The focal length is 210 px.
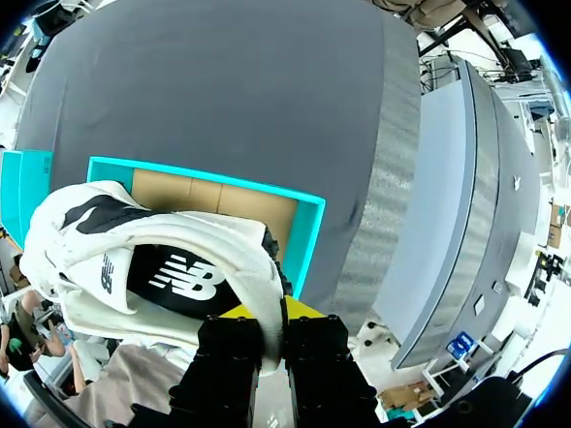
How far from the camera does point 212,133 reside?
13.90 inches

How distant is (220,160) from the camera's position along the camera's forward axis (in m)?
0.36

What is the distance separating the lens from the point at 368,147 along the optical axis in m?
0.39

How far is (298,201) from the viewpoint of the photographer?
384mm

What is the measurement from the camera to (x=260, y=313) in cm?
9.0

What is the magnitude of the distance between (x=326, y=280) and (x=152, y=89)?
576 millimetres

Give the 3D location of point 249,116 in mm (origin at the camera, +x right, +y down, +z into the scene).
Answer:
(-66, -186, 356)

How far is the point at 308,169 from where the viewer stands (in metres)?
0.38

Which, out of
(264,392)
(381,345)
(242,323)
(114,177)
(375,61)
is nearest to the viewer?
(242,323)

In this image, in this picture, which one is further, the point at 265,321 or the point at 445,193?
the point at 445,193

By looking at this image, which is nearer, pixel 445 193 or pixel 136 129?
pixel 136 129

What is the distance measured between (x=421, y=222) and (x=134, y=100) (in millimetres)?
965

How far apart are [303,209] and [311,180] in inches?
3.22

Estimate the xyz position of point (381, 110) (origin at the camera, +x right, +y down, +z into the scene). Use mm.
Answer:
(217, -230, 380)

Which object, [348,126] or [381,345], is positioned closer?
[348,126]

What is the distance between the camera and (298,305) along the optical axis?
102 millimetres

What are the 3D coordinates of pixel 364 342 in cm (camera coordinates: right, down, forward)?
(63.1, 99.5, 129.0)

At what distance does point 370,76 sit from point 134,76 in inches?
21.93

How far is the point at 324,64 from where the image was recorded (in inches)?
13.82

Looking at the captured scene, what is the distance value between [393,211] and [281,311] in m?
0.41

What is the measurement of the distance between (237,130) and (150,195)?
220mm

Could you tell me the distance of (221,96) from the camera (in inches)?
13.47

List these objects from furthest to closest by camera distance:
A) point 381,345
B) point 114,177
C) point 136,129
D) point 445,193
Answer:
point 381,345
point 445,193
point 136,129
point 114,177
